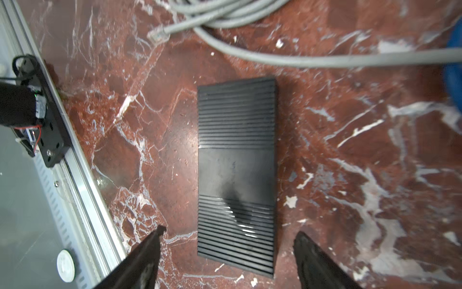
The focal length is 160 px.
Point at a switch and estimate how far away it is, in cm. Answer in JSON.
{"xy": [236, 162], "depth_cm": 12.9}
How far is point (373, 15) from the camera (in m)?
0.12
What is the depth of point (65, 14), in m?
0.27
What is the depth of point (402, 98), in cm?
11.1
